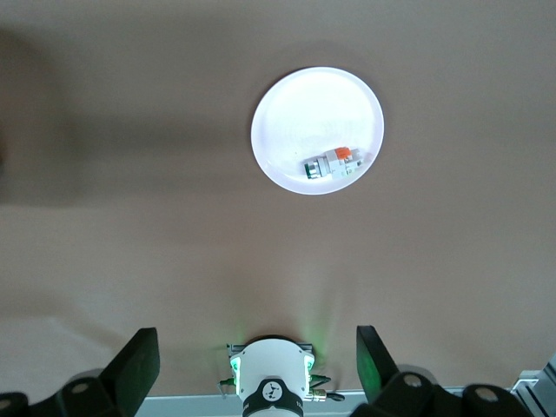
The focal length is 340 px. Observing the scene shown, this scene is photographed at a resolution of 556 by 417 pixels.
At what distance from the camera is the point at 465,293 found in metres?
0.677

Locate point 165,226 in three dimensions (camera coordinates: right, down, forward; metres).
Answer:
(-0.192, 0.028, 0.563)

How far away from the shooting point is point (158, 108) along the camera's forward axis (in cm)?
45.8

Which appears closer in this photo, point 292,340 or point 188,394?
point 292,340

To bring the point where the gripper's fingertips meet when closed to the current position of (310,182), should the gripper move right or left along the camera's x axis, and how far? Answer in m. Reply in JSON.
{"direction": "right", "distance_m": 0.058}

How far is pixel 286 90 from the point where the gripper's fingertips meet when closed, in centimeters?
35.7

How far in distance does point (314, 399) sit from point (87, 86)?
2.631 feet

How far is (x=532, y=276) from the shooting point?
65.8cm

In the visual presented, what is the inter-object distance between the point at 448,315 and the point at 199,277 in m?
0.527

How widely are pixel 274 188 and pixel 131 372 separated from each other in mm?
423

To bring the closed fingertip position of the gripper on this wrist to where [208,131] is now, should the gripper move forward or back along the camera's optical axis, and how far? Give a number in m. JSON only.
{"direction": "forward", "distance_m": 0.315}

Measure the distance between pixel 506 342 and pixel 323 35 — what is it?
79.2 centimetres

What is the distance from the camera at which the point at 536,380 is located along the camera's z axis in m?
0.857

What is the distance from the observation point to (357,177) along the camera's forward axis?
504mm

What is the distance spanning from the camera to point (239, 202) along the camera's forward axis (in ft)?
1.783

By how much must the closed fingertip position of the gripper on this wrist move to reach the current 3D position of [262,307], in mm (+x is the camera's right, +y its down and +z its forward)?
(-24, 136, 513)

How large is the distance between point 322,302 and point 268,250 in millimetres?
174

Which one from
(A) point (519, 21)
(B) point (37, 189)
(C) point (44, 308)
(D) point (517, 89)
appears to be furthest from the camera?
(C) point (44, 308)

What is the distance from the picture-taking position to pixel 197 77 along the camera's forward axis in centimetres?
43.9

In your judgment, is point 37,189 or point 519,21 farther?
point 37,189

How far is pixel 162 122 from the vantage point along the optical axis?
469 mm

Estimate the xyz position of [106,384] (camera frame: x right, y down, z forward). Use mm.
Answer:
(-58, 58, 111)

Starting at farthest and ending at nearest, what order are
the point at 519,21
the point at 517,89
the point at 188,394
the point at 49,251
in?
the point at 188,394
the point at 49,251
the point at 517,89
the point at 519,21

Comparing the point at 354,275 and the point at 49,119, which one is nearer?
the point at 49,119

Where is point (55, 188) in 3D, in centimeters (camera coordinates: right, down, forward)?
(-34.9, -3.4, 51.7)

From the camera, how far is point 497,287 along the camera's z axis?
0.672 meters

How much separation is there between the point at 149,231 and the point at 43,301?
0.950ft
